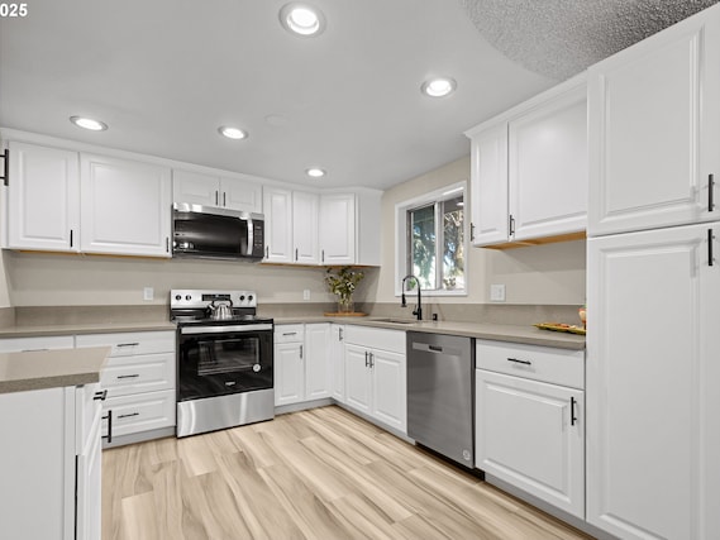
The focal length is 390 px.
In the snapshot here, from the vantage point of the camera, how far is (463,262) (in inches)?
128

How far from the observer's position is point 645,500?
4.82ft

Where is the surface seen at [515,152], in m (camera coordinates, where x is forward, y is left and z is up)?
(2.35, -0.96, 0.72)

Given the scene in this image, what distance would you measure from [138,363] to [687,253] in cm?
333

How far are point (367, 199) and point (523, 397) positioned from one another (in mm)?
2749

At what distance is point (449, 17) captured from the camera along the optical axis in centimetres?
160

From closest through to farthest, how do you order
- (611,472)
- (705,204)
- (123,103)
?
(705,204) → (611,472) → (123,103)

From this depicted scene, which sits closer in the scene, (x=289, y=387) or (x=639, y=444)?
(x=639, y=444)

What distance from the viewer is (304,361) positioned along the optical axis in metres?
3.66

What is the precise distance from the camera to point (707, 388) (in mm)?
1315

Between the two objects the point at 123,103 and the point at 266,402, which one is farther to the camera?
the point at 266,402

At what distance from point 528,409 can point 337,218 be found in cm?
277

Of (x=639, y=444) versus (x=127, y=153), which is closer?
(x=639, y=444)

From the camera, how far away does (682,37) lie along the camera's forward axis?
141 centimetres

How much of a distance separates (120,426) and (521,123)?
3.41m

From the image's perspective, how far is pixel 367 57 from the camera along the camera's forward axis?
6.15ft

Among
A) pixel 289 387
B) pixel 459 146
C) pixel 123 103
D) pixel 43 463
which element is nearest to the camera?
pixel 43 463

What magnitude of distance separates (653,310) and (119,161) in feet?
12.0

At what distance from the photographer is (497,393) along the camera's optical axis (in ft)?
6.86

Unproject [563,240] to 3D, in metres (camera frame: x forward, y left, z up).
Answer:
(2.37, -1.27, 0.18)

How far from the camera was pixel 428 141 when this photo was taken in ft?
9.43

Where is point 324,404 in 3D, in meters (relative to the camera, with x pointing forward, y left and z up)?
(3.80, 0.34, -1.31)

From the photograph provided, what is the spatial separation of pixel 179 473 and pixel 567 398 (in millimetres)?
2281
